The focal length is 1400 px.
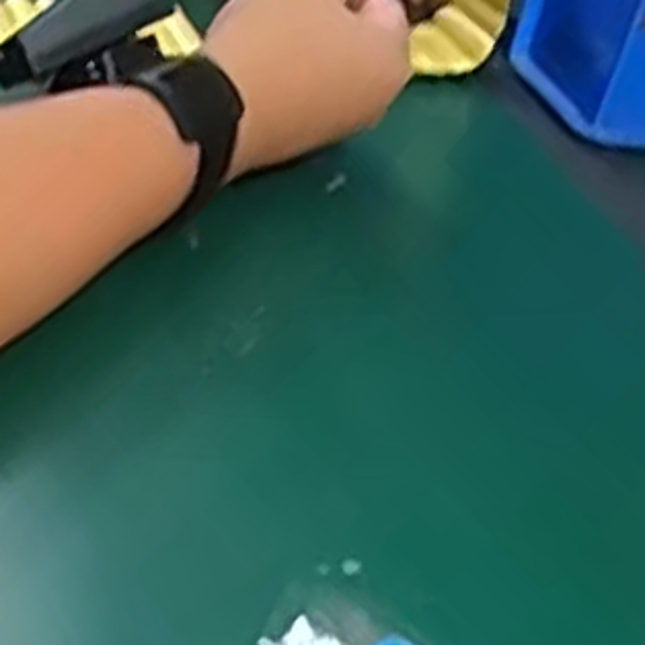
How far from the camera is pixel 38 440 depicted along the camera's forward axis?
1.505 feet

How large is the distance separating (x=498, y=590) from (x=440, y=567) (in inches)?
0.75

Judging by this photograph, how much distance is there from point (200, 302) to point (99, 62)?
0.101 m

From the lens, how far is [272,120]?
1.813 feet

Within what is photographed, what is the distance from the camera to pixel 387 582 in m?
0.445

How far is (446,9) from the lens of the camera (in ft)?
2.573

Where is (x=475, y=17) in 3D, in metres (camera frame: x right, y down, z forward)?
(0.084, -0.169, 0.780)

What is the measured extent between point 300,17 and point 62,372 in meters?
0.184

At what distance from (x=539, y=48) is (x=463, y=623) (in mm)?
386

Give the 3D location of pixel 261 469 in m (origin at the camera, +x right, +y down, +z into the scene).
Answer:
(-0.020, 0.049, 0.470)

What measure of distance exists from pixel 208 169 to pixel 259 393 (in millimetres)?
93

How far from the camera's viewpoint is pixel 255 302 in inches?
21.46

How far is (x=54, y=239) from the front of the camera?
0.473 meters

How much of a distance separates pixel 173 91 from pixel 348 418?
0.140 metres

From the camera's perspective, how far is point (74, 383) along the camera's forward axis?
1.595ft

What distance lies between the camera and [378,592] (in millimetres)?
442

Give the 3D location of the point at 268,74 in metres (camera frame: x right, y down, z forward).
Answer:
(-0.022, -0.098, 0.552)

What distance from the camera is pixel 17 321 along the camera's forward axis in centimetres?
47.9
